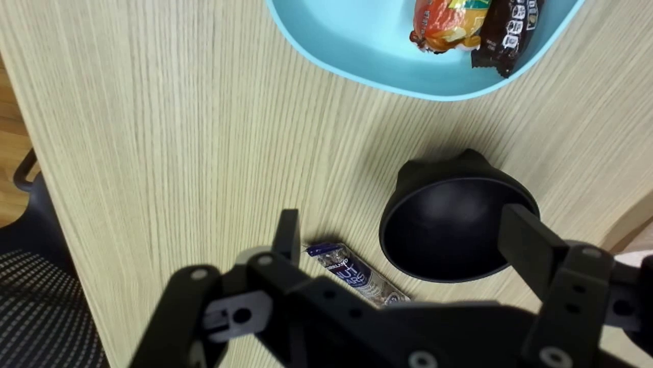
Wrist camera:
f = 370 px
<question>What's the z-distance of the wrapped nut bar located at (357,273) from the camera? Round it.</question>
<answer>~0.39 meters</answer>
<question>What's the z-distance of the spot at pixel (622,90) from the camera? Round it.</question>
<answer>~0.28 meters</answer>
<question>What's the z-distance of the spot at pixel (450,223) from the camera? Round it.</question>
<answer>~0.34 meters</answer>
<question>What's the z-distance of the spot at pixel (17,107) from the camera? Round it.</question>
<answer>~1.14 meters</answer>
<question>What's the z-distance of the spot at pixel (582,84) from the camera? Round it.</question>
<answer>~0.28 meters</answer>
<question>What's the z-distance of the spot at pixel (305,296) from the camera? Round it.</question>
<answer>~0.09 meters</answer>
